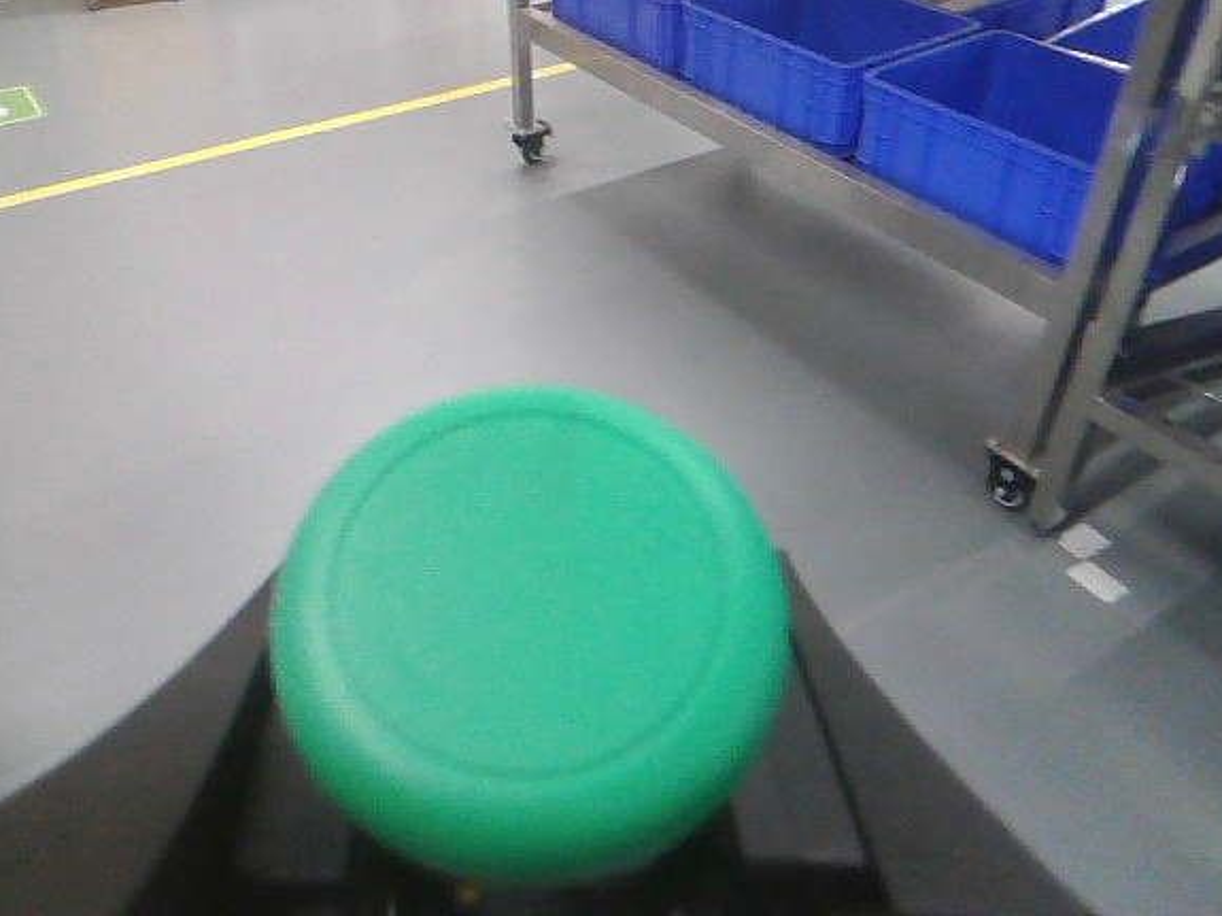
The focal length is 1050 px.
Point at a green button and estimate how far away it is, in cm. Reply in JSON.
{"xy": [528, 621], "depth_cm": 7.8}
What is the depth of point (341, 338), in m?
1.974
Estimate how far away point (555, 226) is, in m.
2.320
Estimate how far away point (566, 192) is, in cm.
244.7
